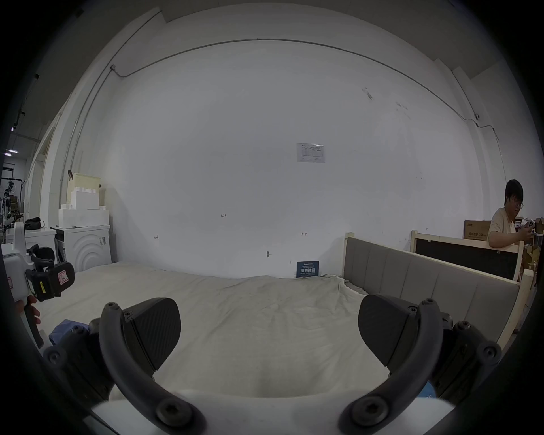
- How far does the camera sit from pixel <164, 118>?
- 114.3 centimeters
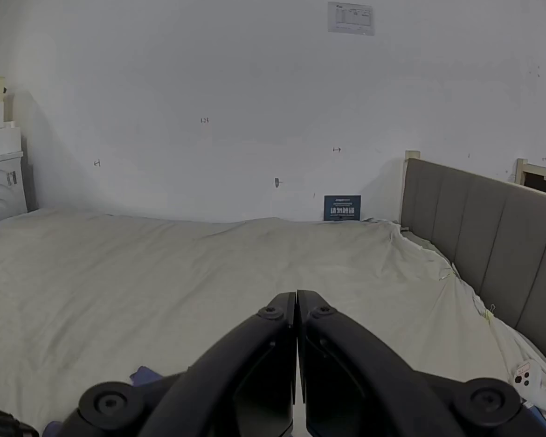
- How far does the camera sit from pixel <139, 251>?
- 86.5 centimeters
